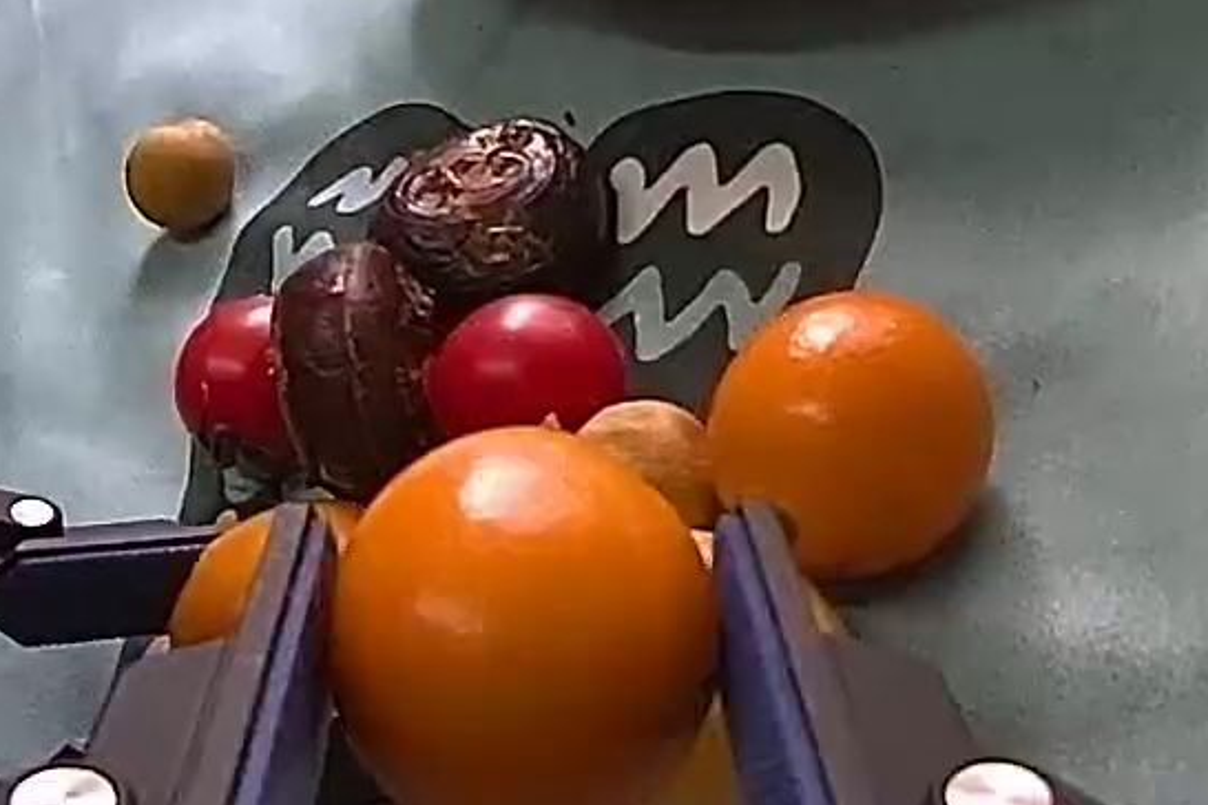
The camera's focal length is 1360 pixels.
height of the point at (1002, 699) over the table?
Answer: 0.0 centimetres
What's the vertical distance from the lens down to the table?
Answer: 16.0 centimetres
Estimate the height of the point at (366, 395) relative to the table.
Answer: 3.0 centimetres
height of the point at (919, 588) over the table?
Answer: 0.0 centimetres
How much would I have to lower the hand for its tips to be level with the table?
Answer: 5.8 centimetres
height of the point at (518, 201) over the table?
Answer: 1.9 centimetres
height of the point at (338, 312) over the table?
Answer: 3.7 centimetres
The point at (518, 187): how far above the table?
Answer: 1.9 centimetres
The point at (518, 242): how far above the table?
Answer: 1.7 centimetres
